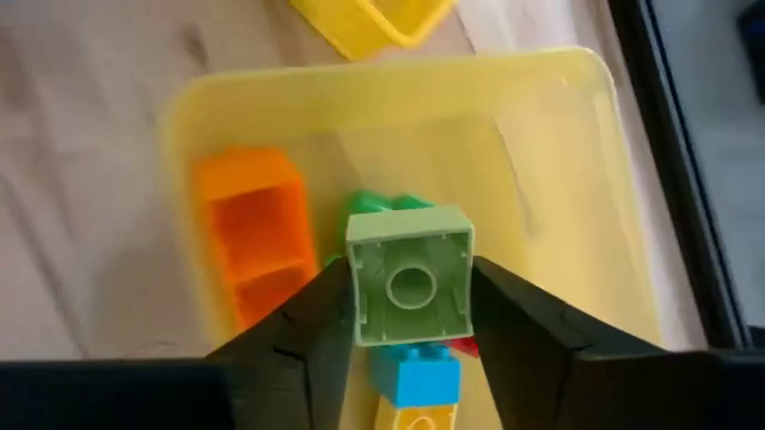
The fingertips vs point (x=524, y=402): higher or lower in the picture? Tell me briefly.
In the picture, the fingertips appear higher than point (x=524, y=402).
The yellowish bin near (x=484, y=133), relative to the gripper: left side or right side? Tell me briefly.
That's right.
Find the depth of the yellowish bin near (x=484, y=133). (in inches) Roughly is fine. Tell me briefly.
Maybe 9in.
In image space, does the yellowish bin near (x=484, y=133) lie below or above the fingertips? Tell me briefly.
In the photo, the yellowish bin near (x=484, y=133) is above the fingertips.
